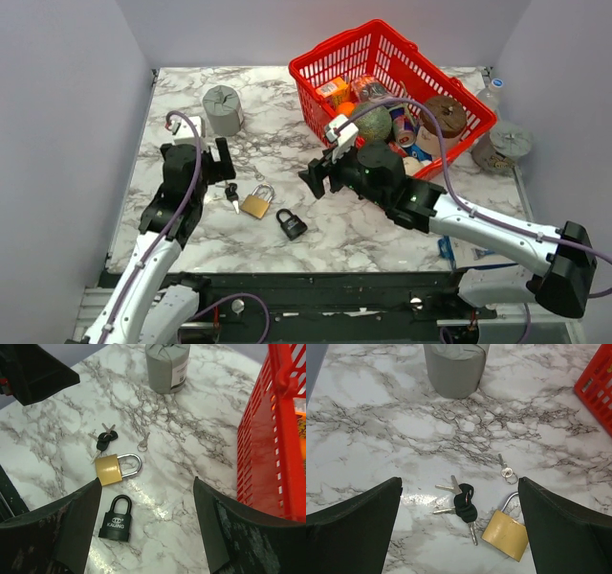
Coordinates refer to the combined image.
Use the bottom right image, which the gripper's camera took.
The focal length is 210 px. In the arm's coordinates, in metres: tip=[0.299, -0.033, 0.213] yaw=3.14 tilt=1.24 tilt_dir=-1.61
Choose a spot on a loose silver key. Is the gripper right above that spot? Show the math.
Loose silver key: at (505, 469)
Spot straight below the gripper: (452, 510)
Offset right in the picture ≈ 0.089 m
Offset up in the picture ≈ 0.069 m
Picture right, in the arm's axes = (cos(yaw), sin(yaw)) = (cos(3.14), sin(3.14)) = (-1.000, 0.002)
Picture up, in the arm's axes = (-sin(yaw), cos(yaw)) = (-0.002, -1.000)
Move = offset right · picture right + offset up · picture up = 0.089 · (-1.000, 0.002) + 0.069 · (-0.002, -1.000) = (-0.089, -0.069) m
Target = tip + move = (0.299, -0.033) + (-0.089, -0.069) = (0.210, -0.102) m
Distance to move = √((-0.089)² + (-0.069)²) = 0.113 m
Lined up (within 0.02 m)? 0.113 ≥ 0.02, so no
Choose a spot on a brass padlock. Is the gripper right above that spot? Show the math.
Brass padlock: at (506, 534)
Spot straight below the gripper: (452, 510)
Offset right in the picture ≈ 0.081 m
Offset up in the picture ≈ -0.036 m
Picture right, in the arm's axes = (cos(yaw), sin(yaw)) = (cos(3.14), sin(3.14)) = (-1.000, 0.002)
Picture up, in the arm's axes = (-sin(yaw), cos(yaw)) = (-0.002, -1.000)
Move = offset right · picture right + offset up · picture up = 0.081 · (-1.000, 0.002) + (-0.036) · (-0.002, -1.000) = (-0.081, 0.036) m
Target = tip + move = (0.299, -0.033) + (-0.081, 0.036) = (0.218, 0.003) m
Distance to move = √((-0.081)² + 0.036²) = 0.089 m
Lined up (within 0.02 m)? 0.089 ≥ 0.02, so no
